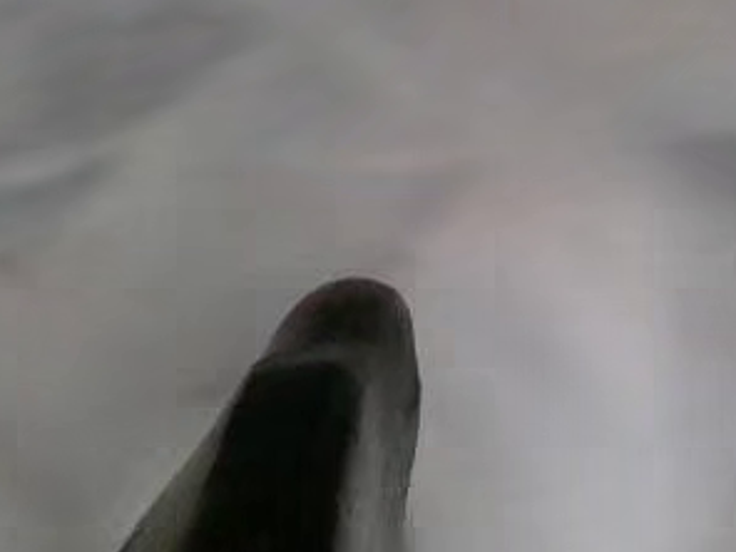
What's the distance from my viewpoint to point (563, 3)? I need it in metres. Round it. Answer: 0.73 metres
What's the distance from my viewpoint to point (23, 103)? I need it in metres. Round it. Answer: 0.76 metres
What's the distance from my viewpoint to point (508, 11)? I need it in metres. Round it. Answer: 0.73 metres
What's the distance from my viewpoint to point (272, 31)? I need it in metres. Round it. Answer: 0.74 metres
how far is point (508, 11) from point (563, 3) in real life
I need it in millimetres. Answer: 41 millimetres
